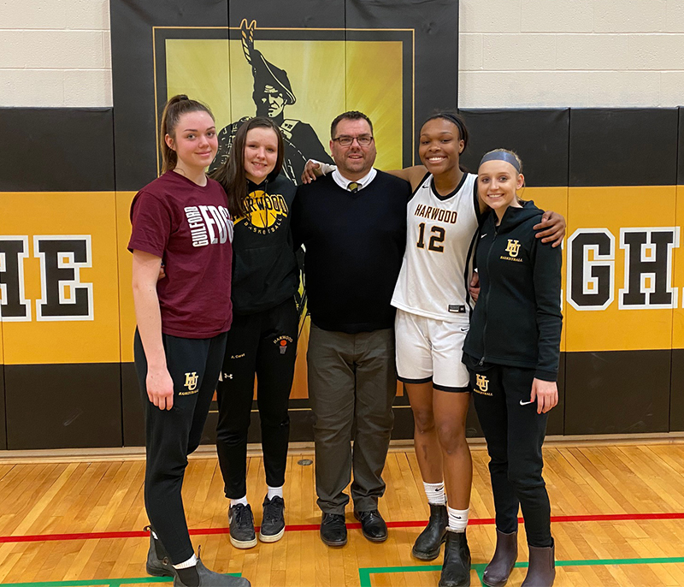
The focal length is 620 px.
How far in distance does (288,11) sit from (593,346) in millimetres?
2593

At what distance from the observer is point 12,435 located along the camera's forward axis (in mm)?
3521

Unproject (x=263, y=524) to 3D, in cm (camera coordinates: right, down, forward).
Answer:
(-34, 100, 267)

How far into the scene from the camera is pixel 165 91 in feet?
11.1

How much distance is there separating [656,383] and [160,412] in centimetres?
298

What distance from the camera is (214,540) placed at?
267 cm

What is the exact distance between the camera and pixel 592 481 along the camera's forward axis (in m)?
3.20

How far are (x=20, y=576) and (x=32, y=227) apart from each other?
1.86m

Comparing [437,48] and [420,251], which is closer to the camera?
[420,251]

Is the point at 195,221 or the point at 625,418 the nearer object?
the point at 195,221

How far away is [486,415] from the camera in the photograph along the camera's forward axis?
7.29ft

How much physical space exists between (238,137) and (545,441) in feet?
8.49

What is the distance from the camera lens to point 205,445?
3.62 m

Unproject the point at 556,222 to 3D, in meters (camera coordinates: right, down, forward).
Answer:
(0.71, -0.23, 2.04)

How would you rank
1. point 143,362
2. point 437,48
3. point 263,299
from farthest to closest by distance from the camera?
point 437,48 > point 263,299 > point 143,362

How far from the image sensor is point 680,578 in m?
2.32

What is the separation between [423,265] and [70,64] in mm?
2381

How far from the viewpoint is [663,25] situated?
3.58 meters

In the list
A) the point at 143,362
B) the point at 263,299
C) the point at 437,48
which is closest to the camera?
the point at 143,362

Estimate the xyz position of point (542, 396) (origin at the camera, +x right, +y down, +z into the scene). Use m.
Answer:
(0.66, 0.34, 2.04)

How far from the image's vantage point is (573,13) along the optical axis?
139 inches

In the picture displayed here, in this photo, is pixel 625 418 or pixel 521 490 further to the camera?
pixel 625 418

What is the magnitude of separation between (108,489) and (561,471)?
7.86 ft
